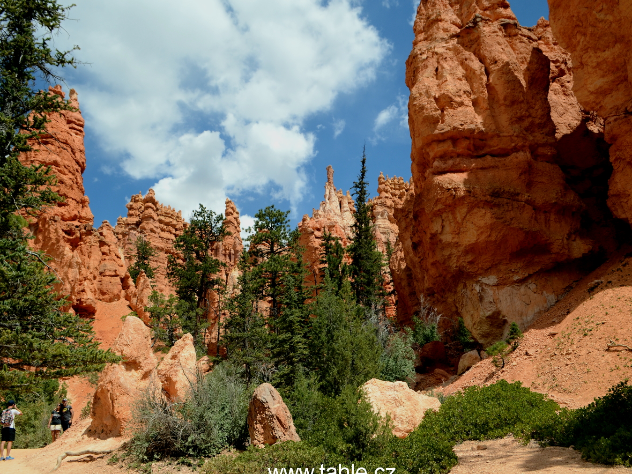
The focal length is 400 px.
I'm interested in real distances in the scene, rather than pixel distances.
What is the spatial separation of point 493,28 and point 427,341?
1762cm

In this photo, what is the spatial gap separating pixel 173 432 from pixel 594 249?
19.3 metres

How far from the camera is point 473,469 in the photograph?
7412 millimetres

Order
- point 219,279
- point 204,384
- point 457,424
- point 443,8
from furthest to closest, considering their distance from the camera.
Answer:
1. point 219,279
2. point 443,8
3. point 204,384
4. point 457,424

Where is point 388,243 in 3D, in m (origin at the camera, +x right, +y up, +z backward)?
(7.40, -0.69, -40.98)

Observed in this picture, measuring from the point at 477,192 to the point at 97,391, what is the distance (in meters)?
17.3

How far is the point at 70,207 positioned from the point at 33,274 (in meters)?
16.9

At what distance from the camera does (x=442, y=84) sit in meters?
21.1

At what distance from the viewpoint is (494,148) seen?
1994 cm

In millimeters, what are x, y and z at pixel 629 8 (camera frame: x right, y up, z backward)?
(11733, 8550, -14643)

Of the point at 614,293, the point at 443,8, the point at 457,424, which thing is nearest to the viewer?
the point at 457,424

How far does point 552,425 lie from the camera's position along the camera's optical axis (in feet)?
27.4

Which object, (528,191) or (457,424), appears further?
(528,191)

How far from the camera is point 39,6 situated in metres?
11.7

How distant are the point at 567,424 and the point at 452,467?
108 inches

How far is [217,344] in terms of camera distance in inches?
952

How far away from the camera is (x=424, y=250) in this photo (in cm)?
2244

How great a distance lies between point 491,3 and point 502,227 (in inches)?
523

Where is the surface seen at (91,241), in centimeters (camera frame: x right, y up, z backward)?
(-1414, -31, -2615)

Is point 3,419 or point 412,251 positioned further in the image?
point 412,251

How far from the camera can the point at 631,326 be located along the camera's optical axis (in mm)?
12803

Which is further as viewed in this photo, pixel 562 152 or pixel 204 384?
pixel 562 152

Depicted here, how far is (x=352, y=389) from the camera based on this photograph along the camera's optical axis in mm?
10232
